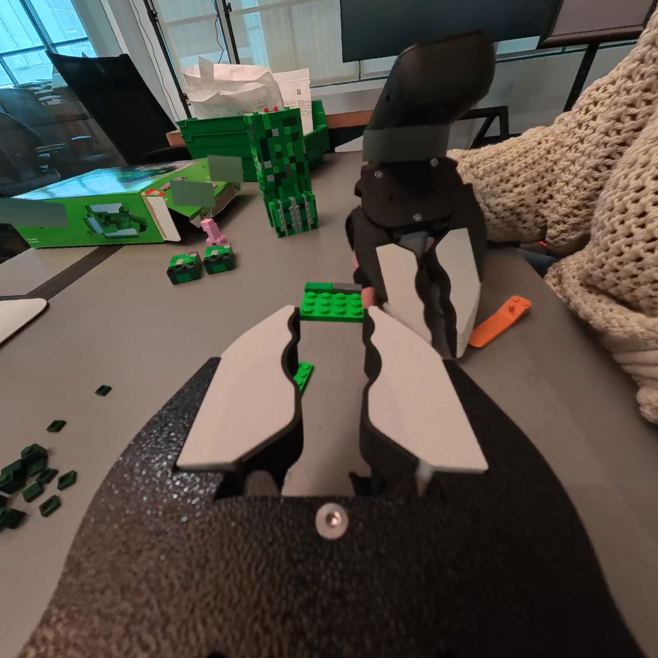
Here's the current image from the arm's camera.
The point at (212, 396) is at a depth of 7.9 centimetres.
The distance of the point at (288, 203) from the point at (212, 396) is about 36.5 centimetres.
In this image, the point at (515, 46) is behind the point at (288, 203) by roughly 245.6 centimetres.
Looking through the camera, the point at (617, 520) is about 13.1 centimetres away.
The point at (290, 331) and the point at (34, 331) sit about 35.4 centimetres from each other.
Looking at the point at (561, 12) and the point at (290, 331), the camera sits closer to the point at (290, 331).
